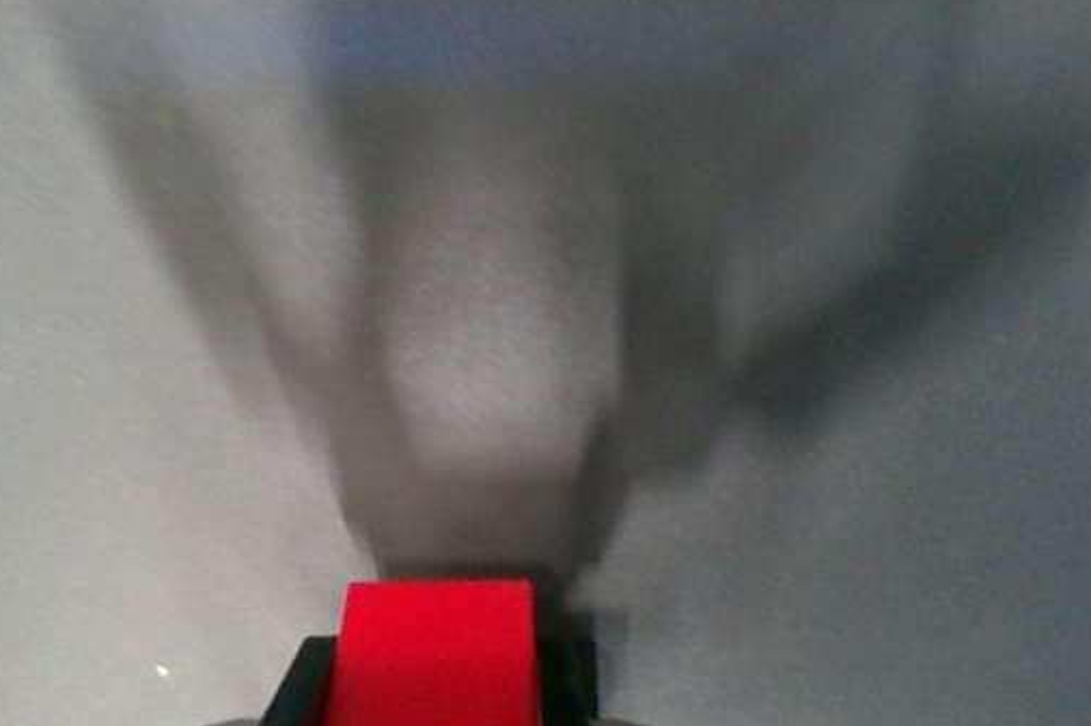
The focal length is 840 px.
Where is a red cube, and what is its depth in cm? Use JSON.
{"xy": [432, 718], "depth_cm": 13.4}
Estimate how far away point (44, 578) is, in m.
0.181
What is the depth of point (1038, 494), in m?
0.149
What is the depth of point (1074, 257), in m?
0.120
